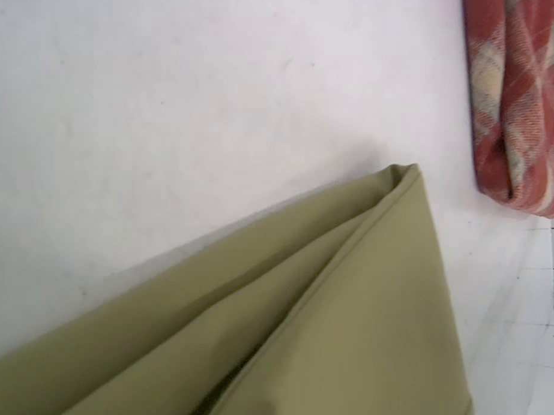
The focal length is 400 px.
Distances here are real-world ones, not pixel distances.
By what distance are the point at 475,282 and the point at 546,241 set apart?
31.2 cm

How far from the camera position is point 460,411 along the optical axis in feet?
0.669

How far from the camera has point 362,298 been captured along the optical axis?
0.503 feet

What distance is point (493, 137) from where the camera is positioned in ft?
1.075

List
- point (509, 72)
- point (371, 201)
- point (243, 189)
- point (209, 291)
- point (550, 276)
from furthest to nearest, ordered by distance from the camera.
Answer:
point (550, 276), point (509, 72), point (371, 201), point (243, 189), point (209, 291)

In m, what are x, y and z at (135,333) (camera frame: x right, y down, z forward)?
(-0.034, 0.029, 0.096)

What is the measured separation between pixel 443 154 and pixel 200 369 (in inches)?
9.38

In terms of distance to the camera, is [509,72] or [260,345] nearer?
[260,345]

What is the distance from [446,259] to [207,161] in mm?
209

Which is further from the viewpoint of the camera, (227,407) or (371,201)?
(371,201)

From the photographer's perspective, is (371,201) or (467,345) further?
(467,345)

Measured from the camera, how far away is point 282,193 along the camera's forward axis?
5.90 inches

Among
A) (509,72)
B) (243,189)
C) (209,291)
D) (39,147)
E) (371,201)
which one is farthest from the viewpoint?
(509,72)

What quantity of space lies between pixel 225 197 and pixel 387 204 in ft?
0.254

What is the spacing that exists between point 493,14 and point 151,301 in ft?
1.114

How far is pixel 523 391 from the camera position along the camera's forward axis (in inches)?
16.34

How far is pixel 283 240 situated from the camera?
0.444 ft

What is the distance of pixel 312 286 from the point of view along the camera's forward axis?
0.135 metres

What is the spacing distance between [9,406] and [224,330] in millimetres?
51

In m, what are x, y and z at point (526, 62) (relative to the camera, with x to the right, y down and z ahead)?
(0.195, -0.106, 0.330)

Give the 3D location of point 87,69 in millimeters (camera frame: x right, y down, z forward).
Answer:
(-46, -31, 97)

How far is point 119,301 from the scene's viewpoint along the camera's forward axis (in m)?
0.095

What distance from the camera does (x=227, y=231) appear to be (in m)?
0.128
